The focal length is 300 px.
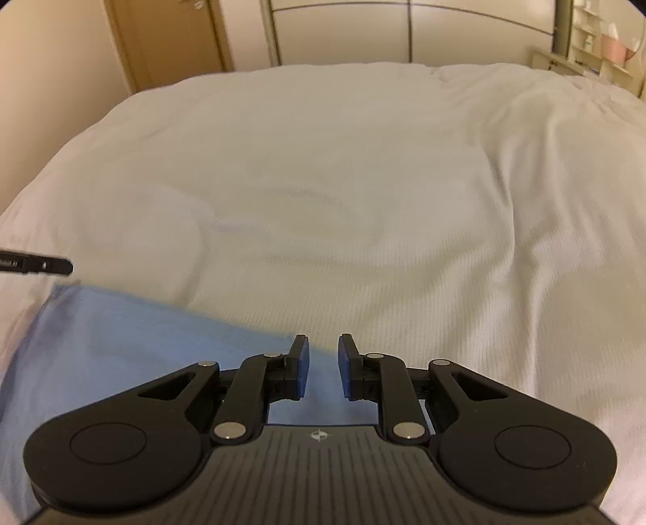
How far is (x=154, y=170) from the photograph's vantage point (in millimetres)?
348

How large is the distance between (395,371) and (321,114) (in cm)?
39.3

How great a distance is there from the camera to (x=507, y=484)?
0.121 ft

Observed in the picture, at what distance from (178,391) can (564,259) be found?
0.263 metres

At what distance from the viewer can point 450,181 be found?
0.256m

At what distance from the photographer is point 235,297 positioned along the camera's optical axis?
213 millimetres

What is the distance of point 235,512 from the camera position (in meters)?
0.035

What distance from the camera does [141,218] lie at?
0.287m

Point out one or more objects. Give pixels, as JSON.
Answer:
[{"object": "wooden door", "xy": [169, 32]}]

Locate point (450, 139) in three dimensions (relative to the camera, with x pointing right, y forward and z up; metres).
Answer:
(0.145, 0.299, 0.159)

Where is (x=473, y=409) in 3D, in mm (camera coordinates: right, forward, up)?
(36, 61, -32)

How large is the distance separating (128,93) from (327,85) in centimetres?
222.3

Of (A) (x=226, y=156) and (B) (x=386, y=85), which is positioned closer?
(A) (x=226, y=156)

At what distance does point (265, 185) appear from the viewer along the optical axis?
0.288 m

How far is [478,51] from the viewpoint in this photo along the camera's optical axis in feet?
3.937

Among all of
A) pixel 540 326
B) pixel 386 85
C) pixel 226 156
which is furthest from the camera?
pixel 386 85

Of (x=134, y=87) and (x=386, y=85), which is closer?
(x=386, y=85)

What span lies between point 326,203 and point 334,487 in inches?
9.44
